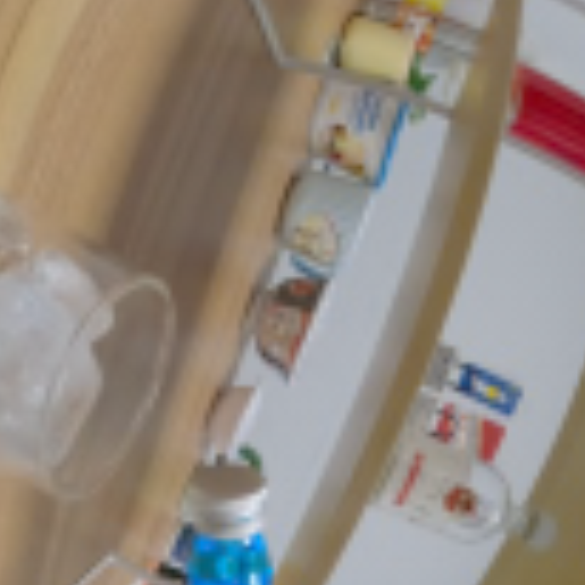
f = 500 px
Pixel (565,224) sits one hundred ninety-three centimetres from the camera.
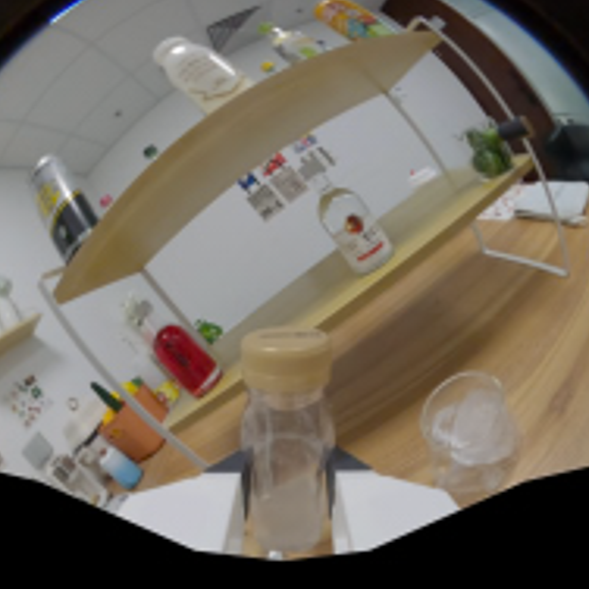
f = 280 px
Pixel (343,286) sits twenty-three centimetres from the camera.
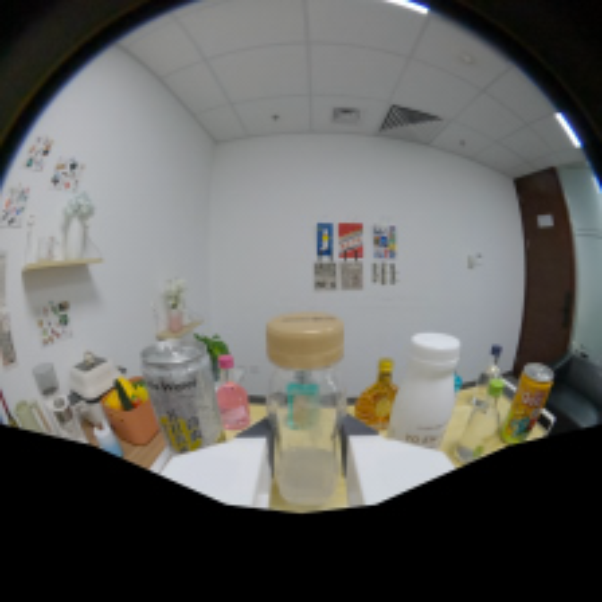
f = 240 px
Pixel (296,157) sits one hundred eighty-two centimetres from the camera.
